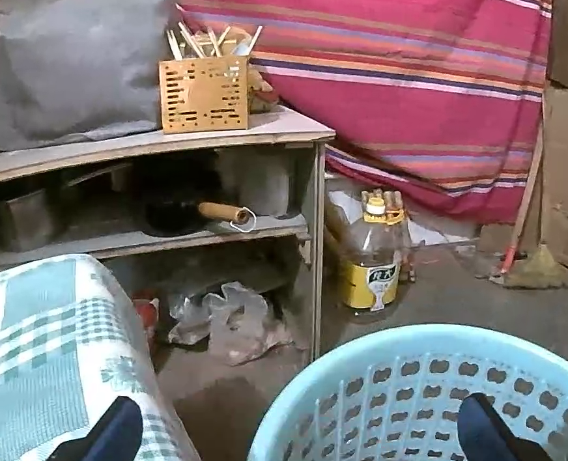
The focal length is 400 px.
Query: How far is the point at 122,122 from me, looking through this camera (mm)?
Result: 697 mm.
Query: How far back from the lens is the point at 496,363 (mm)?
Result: 252 mm.
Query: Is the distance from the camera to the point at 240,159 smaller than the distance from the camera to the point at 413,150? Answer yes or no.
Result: Yes.
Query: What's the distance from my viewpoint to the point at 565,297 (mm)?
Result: 1180 mm.
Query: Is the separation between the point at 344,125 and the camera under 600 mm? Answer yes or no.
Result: No.
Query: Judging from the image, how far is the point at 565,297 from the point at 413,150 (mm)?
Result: 773 mm.
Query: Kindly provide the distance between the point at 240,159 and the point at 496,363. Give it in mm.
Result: 668 mm.
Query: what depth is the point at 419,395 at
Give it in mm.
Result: 273 mm.
